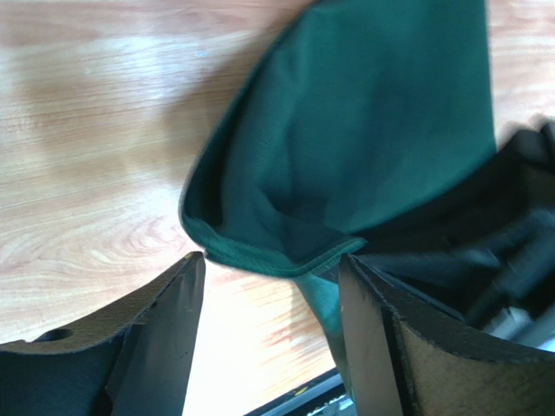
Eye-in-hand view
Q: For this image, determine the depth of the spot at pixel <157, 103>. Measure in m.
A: 0.172 m
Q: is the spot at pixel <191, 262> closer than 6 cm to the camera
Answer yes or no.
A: No
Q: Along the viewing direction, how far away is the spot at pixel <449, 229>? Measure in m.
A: 0.169 m
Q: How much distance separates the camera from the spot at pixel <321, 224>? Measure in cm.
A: 23.1 cm
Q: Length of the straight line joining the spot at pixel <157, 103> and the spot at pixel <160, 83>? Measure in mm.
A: 9 mm
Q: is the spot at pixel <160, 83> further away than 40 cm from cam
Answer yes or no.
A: No
